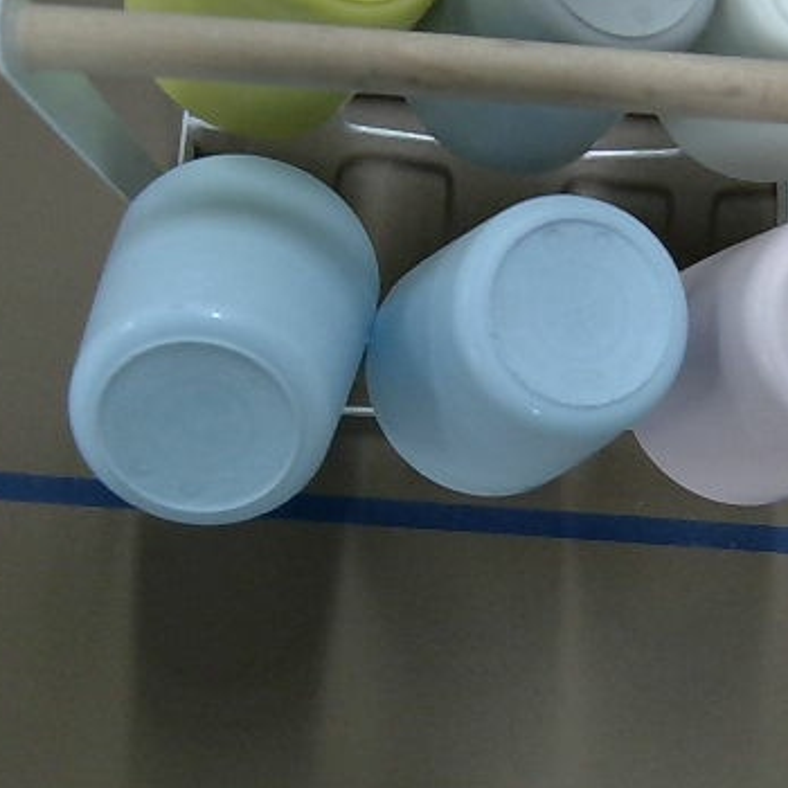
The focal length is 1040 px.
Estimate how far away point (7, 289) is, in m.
0.382
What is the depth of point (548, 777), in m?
0.373
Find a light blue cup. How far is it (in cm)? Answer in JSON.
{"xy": [530, 343], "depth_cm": 23.4}
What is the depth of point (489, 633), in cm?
37.8
